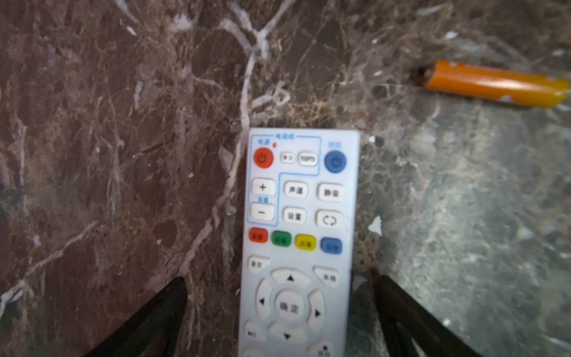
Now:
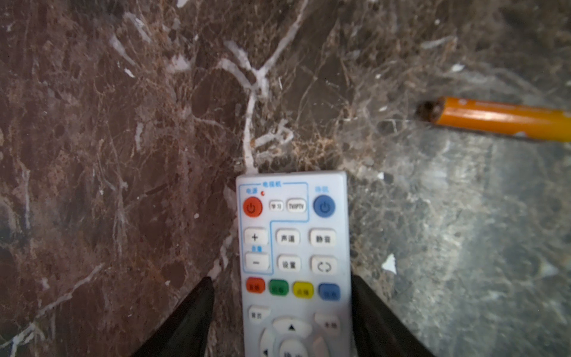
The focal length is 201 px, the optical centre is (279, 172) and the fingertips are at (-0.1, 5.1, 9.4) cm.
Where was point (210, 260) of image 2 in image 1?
[202, 220]
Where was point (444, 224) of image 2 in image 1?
[429, 188]
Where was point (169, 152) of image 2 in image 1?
[167, 111]
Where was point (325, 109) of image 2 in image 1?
[322, 72]
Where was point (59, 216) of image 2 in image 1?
[54, 173]
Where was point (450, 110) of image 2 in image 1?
[440, 72]
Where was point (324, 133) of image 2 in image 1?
[320, 96]
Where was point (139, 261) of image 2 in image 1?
[131, 220]
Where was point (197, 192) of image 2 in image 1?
[192, 152]
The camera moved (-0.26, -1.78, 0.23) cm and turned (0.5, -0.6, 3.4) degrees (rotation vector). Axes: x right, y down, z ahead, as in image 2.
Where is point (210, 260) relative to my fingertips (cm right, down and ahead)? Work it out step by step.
Match in image 1: (202, 220)
Lens distortion: small
Without the rotation = (202, 220) rotated by (-0.5, 0.6, -3.4) degrees = (207, 226)
Parallax in y = 226 - 260 = -34 px
Pixels from centre = 226 - 172 = 54 px
Depth = (focal length * move down - pixels from centre * move ahead) / parallax = (201 * (-1.78) - 54 * 0.23) / (-34) = (-357.78 - 12.42) / (-34) = -370.2 / (-34) = 10.9 cm
Right of the camera ≈ -3.8 cm
Down from the camera ≈ 4.5 cm
From the fingertips = (right, down, depth) - fingertips = (-3.8, 4.5, 10.9) - (-0.1, 5.1, 9.4) = (-3.7, -0.6, 1.5) cm
Between the fingers? no
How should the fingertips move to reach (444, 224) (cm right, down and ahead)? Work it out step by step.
Match in image 1: (429, 188)
Lens distortion: small
Without the rotation = (429, 188) rotated by (-0.5, 0.6, -3.4) degrees = (433, 181)
Parallax in y = 181 - 224 = -43 px
Pixels from centre = 181 - 172 = 9 px
Depth = (focal length * move down - pixels from centre * move ahead) / parallax = (201 * (-1.78) - 9 * 0.23) / (-43) = (-357.78 - 2.07) / (-43) = -359.85 / (-43) = 8.4 cm
Right of the camera = (x - centre x) * depth / focal length = (444 - 279) * 8.4 / 201 = 6.9 cm
Down from the camera = (y - centre y) * depth / focal length = (224 - 172) * 8.4 / 201 = 2.2 cm
From the fingertips = (right, down, depth) - fingertips = (6.9, 2.2, 8.4) - (-0.1, 5.1, 9.4) = (7.0, -2.9, -1.0) cm
Between the fingers? no
